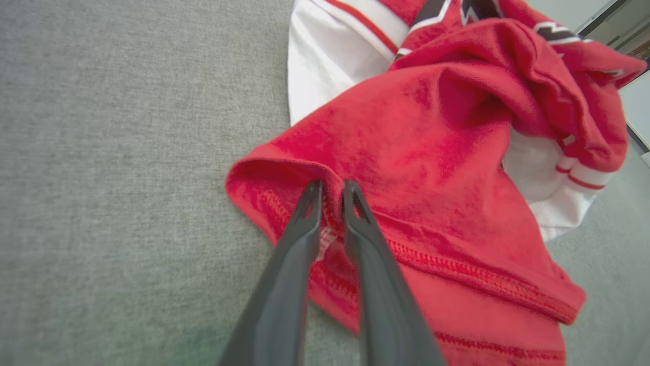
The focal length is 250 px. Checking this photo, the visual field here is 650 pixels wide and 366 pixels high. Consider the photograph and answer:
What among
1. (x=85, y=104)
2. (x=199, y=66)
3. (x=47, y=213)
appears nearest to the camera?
(x=47, y=213)

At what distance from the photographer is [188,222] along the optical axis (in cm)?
9.5

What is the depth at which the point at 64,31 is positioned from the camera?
112mm

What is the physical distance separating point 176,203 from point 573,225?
21.9 centimetres

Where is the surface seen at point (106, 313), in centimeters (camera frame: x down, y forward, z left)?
(4.4, 7.4, 6.8)

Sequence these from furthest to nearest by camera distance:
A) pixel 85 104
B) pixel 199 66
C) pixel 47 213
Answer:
1. pixel 199 66
2. pixel 85 104
3. pixel 47 213

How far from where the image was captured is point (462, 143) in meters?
0.119

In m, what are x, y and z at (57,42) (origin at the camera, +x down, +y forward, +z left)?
(-0.062, 0.107, 0.124)

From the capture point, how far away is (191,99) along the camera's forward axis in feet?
0.394

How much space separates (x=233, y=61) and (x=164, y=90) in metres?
0.045

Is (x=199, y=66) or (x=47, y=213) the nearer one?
(x=47, y=213)

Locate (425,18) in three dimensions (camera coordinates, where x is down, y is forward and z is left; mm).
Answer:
(-76, 117, -49)

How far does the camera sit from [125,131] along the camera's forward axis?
0.101 m

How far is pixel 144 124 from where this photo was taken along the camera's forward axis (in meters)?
0.105

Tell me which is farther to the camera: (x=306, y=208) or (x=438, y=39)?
(x=438, y=39)

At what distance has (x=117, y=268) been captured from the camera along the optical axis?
0.080 metres

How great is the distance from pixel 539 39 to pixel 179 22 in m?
0.189

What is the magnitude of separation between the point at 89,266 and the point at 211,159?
0.056m

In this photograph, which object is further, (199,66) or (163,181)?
(199,66)

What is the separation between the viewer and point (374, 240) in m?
0.074

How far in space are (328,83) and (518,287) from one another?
130mm

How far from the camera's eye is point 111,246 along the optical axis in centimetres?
8.2

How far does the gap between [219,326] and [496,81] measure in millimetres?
149
